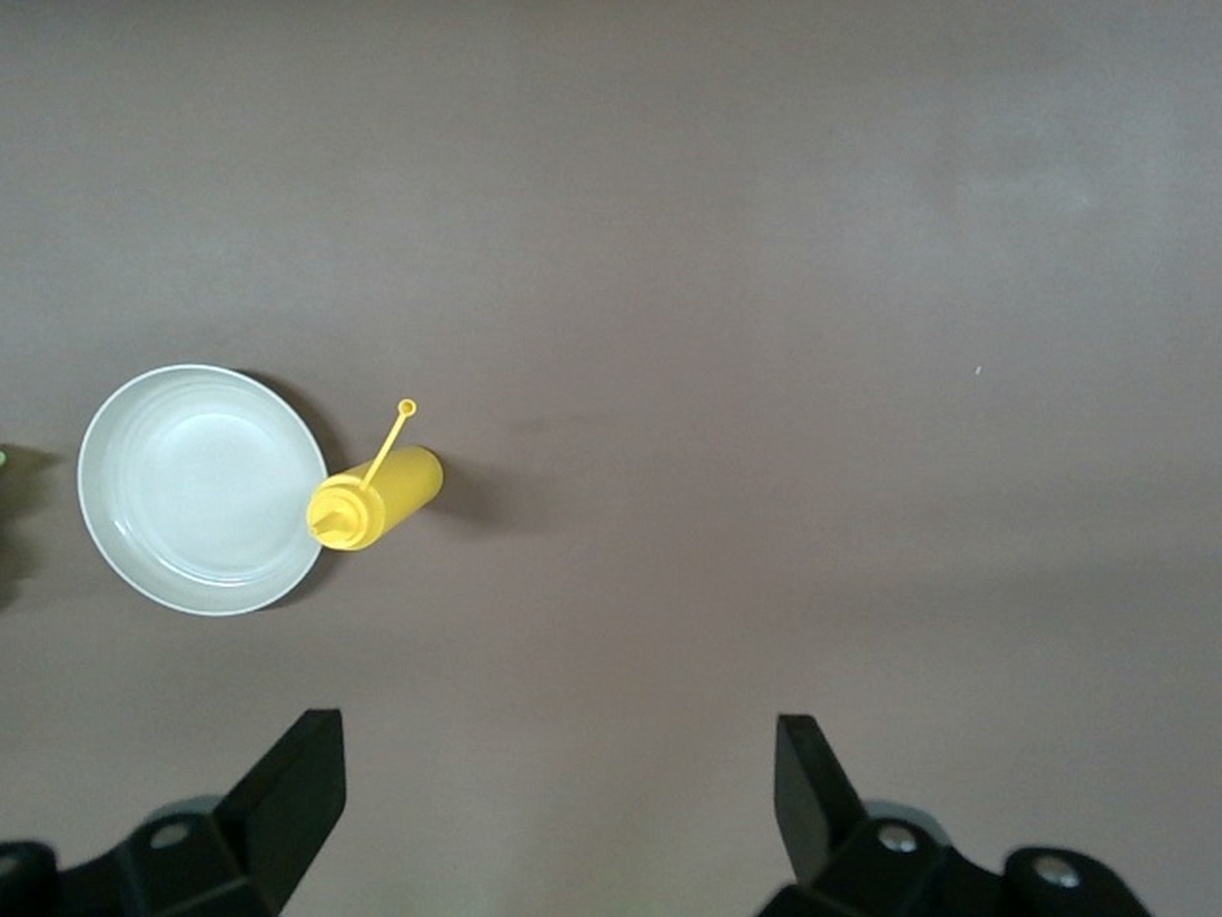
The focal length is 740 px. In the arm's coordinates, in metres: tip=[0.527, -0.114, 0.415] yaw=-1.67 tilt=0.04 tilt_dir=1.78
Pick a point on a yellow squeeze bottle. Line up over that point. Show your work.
Yellow squeeze bottle: at (363, 501)
Going straight down, the gripper lands at: (618, 470)
Gap right in the picture: about -0.146 m
Gap up in the picture: about 0.002 m
Picture right, in the arm's axes = (cos(yaw), sin(yaw)) = (cos(-1.67), sin(-1.67)) = (-0.099, -0.995)
Picture up, in the arm's axes = (-sin(yaw), cos(yaw)) = (0.995, -0.099)
Move = gap right * picture right + gap up * picture up = -0.146 * (-0.099, -0.995) + 0.002 * (0.995, -0.099) = (0.016, 0.145) m
New position = tip + move = (0.527, -0.114) + (0.016, 0.145) = (0.543, 0.031) m
Length of the move = sqrt(0.016^2 + 0.145^2) = 0.146 m
Lined up to begin with (within 0.02 m)? 0.146 >= 0.02, so no
